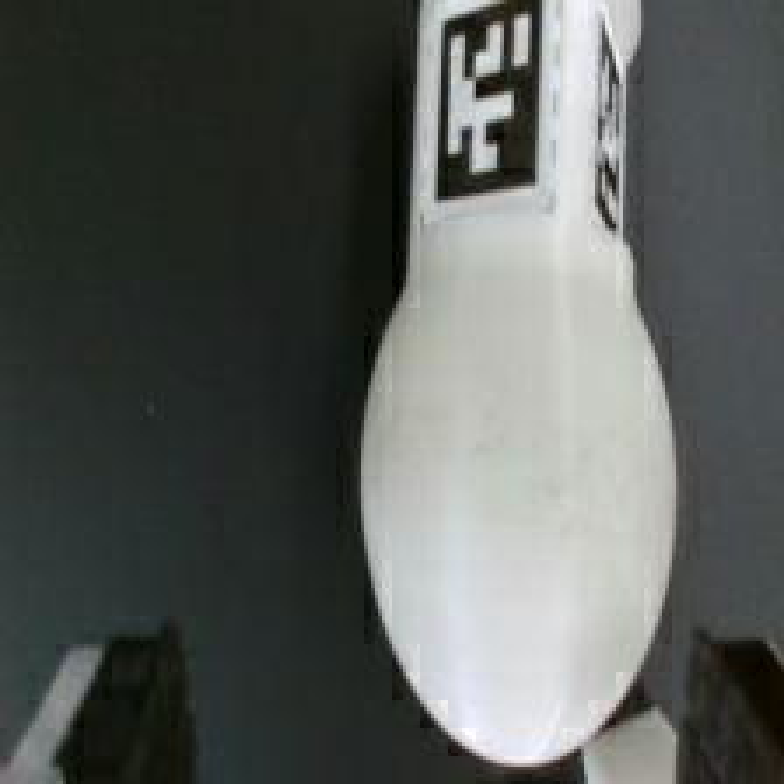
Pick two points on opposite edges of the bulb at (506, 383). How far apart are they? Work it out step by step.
True span ~ 5.0 cm
Endpoints: (372, 383), (659, 383)
Span in pixels = 659 - 372 = 287 px
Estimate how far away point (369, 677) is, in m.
0.143
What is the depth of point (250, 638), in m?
0.143
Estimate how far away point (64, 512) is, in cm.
14.2
